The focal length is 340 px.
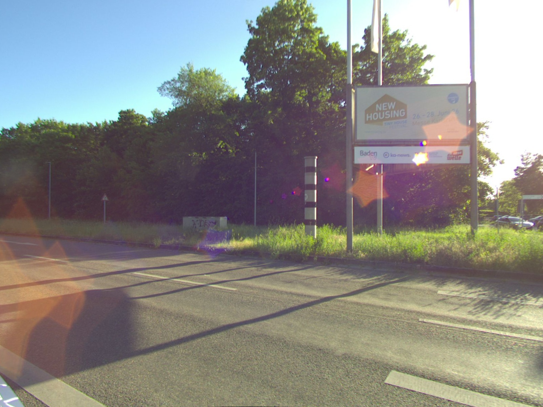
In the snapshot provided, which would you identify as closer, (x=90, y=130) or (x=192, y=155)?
(x=192, y=155)

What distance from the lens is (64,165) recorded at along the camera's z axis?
51963mm

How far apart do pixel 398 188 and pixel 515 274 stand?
82.0 feet

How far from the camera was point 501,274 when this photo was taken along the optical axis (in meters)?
6.89

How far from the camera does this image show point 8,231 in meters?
20.6

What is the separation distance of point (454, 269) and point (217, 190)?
86.7 ft

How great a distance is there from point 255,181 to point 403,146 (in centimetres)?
2652

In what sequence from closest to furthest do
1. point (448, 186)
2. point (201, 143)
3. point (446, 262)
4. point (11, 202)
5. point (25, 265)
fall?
1. point (446, 262)
2. point (25, 265)
3. point (448, 186)
4. point (201, 143)
5. point (11, 202)

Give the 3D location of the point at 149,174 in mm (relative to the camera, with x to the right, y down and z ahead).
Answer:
(-14273, -3259, 38834)

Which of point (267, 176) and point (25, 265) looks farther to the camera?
point (267, 176)

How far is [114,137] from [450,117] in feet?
169

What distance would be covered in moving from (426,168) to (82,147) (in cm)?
5586

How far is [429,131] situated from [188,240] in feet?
30.3

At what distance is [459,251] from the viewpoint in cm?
790

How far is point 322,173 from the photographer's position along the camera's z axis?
2639 centimetres

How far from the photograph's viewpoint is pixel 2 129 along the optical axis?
66743 mm

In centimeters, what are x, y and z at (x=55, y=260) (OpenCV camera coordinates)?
(-650, 167, 983)

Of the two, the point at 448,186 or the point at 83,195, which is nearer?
the point at 448,186

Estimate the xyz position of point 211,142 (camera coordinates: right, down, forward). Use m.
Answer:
(-6.14, -5.99, 34.13)

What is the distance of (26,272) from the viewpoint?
8.07m

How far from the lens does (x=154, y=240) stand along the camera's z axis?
13534mm

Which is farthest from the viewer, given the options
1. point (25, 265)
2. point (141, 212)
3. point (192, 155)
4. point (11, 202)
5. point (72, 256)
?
point (11, 202)

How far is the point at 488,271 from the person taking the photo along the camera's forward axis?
7048 mm
